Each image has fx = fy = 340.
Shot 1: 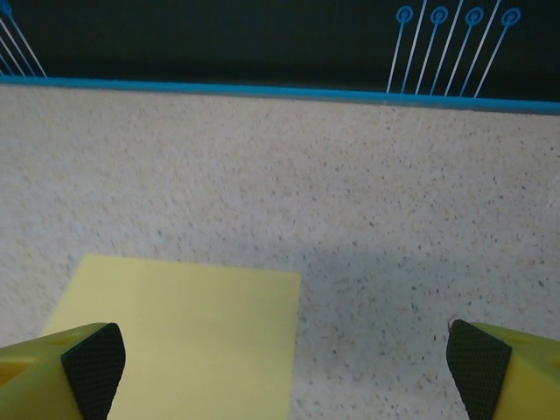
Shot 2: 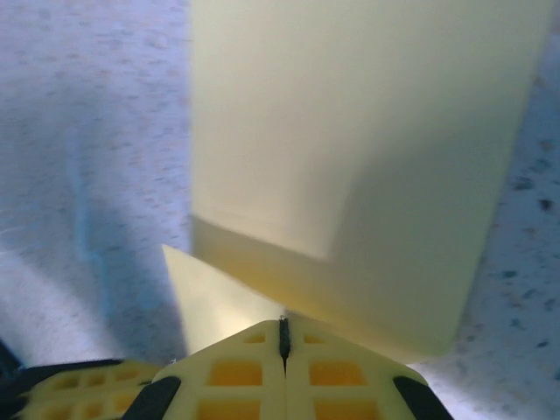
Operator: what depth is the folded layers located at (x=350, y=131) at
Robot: 3.5 in
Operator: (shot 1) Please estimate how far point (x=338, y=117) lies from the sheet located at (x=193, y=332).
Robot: 11.2 in
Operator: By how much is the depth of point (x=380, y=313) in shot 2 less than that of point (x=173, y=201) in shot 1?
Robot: 9.3 in
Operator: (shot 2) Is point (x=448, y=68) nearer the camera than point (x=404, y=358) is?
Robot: Yes
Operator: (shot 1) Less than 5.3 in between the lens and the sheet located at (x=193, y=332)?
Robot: No
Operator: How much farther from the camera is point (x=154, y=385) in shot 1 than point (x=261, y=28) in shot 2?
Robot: 5.2 in
